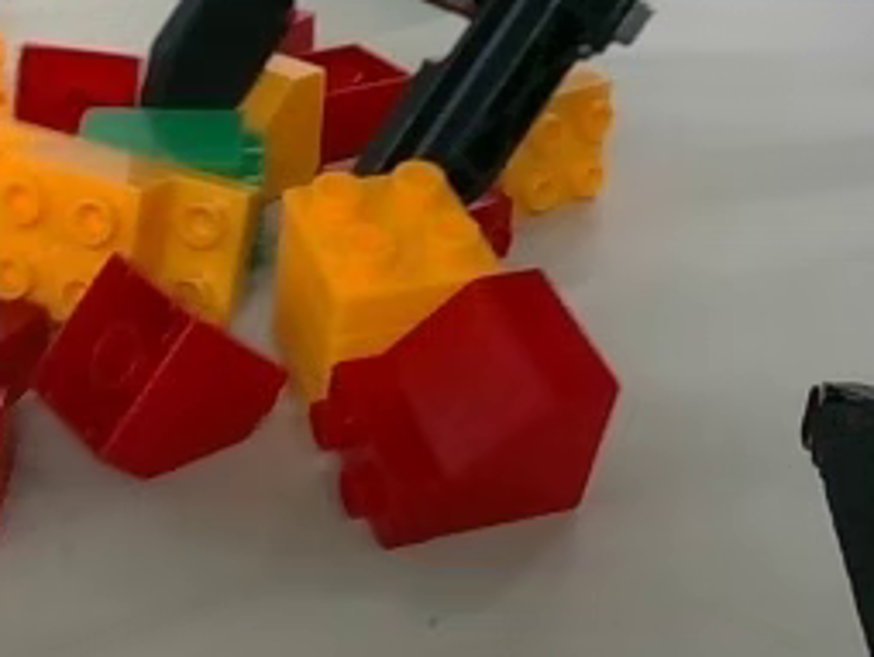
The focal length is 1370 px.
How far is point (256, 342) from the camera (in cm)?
29.0
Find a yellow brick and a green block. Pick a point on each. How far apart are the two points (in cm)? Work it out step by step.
Yellow brick: at (376, 249), depth ≈ 25.3 cm
Green block: at (208, 142), depth ≈ 30.4 cm
Difference across the image ≈ 4.3 cm
Depth difference = 30.4 - 25.3 = 5.1 cm
Straight-line distance = sqrt(difference across the image^2 + depth difference^2) = sqrt(4.3^2 + 5.1^2) = 6.7 cm
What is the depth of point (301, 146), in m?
0.33
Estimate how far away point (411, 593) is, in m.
0.23
